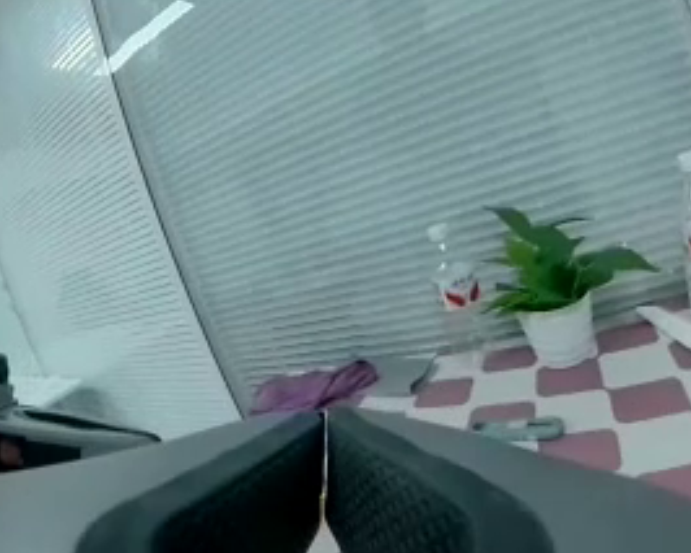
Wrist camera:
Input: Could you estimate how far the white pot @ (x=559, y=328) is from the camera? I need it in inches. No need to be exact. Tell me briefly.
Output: Roughly 19 inches.
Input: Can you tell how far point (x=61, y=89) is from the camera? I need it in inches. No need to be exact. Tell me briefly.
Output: Around 34 inches.
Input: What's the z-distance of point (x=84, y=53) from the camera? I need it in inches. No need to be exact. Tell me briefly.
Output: 32 inches, roughly.
